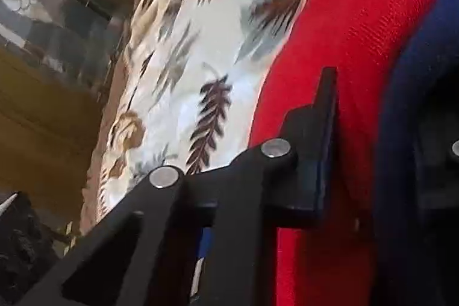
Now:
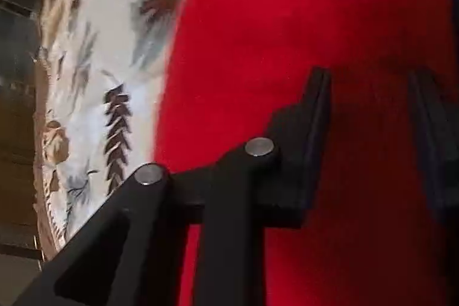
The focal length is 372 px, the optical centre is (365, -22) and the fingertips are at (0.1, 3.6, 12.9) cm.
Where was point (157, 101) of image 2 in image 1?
[259, 93]
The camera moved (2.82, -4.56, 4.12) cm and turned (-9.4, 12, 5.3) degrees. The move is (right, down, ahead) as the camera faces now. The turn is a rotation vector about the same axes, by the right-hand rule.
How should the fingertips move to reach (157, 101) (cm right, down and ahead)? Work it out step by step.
Same point in image 1: (259, 93)
Lens distortion: too large to triangulate
Estimated depth ≈ 27.4 cm
Right of the camera ≈ -18.2 cm
Down from the camera ≈ 10.8 cm
From the fingertips = (right, down, depth) - fingertips = (-18.2, 10.8, 27.4) - (0.1, 3.6, 12.9) = (-18.3, 7.2, 14.5) cm
Between the fingers? no
